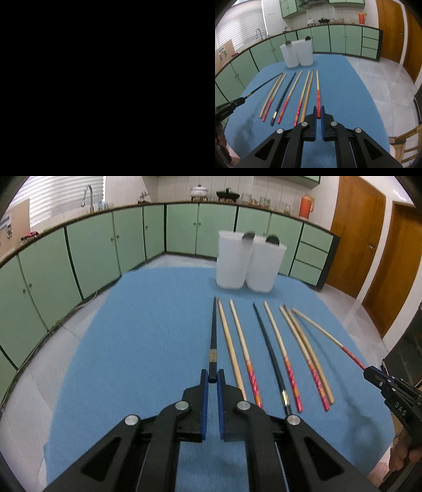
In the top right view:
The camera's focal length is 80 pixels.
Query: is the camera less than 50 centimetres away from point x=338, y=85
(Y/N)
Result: Y
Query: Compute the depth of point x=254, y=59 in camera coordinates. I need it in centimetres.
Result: about 105.0 centimetres
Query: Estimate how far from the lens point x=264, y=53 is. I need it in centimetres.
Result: about 120.5 centimetres
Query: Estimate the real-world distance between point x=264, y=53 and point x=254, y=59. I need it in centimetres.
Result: about 24.5 centimetres
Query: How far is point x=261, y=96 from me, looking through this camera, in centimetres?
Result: about 25.3 centimetres
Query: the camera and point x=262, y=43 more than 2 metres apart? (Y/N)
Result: N
